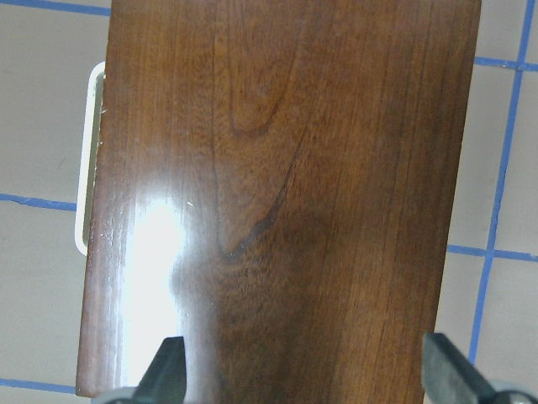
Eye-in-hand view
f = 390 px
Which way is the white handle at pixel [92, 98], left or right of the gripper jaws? left
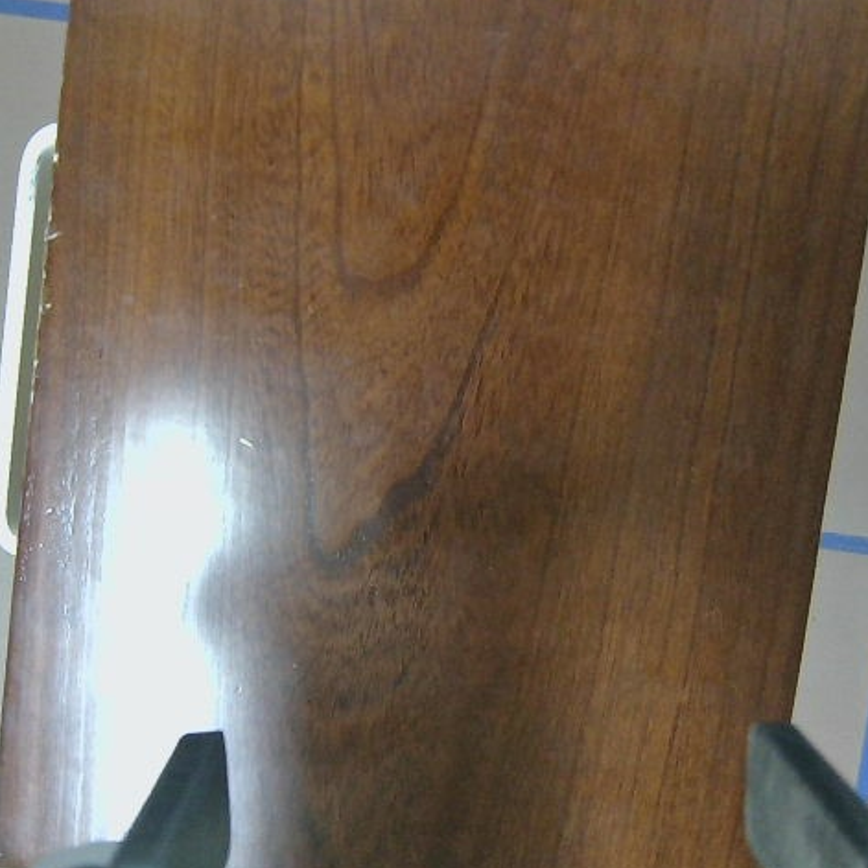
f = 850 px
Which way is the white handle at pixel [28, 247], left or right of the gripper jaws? left
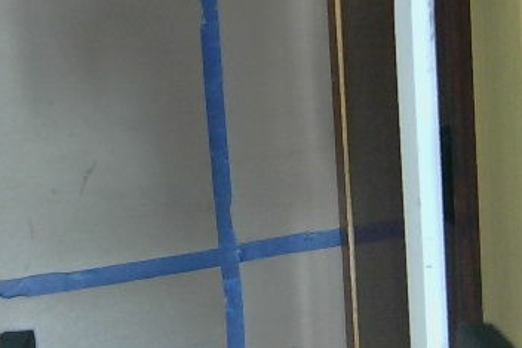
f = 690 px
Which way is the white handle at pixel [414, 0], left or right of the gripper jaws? right
